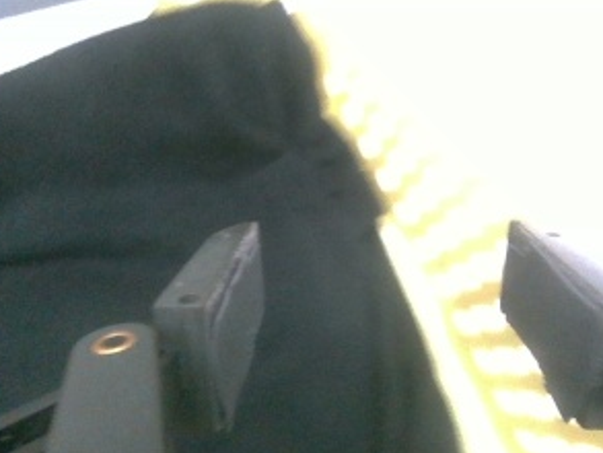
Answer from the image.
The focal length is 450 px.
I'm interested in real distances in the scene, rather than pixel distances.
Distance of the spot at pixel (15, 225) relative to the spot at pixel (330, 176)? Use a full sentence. The vector from the spot at pixel (330, 176) to the spot at pixel (15, 225) has a length of 121 mm.
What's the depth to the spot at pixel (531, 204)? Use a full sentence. From the lens, the spot at pixel (531, 204) is about 204 mm away.
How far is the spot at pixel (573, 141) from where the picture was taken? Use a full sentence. The distance between the lens and the spot at pixel (573, 141) is 216 mm.
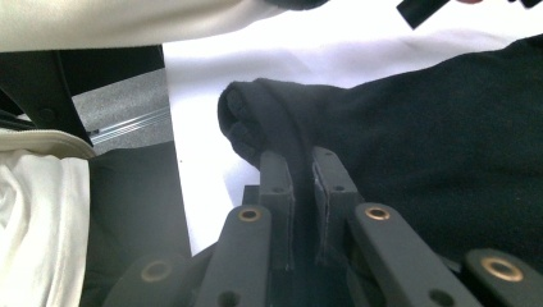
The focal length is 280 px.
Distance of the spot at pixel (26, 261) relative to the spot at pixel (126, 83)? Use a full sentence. The vector from the spot at pixel (126, 83) to the spot at pixel (26, 261) has a length of 1573 mm.
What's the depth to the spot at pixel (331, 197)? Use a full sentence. From the lens, the spot at pixel (331, 197) is about 79 mm away.
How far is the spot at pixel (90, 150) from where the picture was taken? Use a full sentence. The distance between the lens and the spot at pixel (90, 150) is 416 mm.
